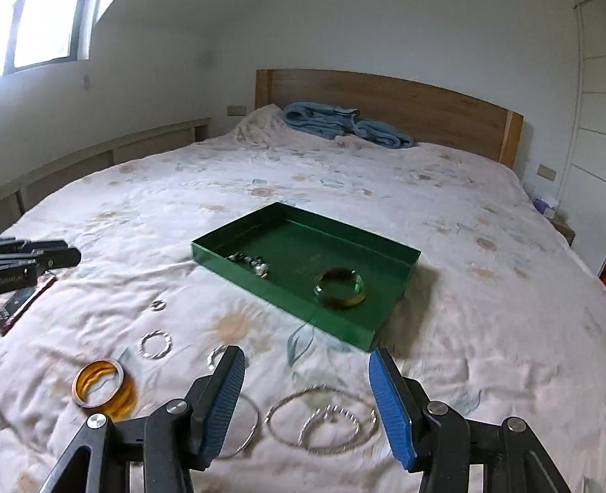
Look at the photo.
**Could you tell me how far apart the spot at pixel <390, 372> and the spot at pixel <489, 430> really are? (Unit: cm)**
4.4 cm

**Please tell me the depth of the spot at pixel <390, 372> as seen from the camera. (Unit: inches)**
3.7 in

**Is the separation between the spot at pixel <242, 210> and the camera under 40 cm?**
no

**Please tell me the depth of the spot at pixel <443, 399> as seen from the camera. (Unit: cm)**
23.1 cm

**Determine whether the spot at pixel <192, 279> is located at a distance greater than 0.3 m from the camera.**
yes

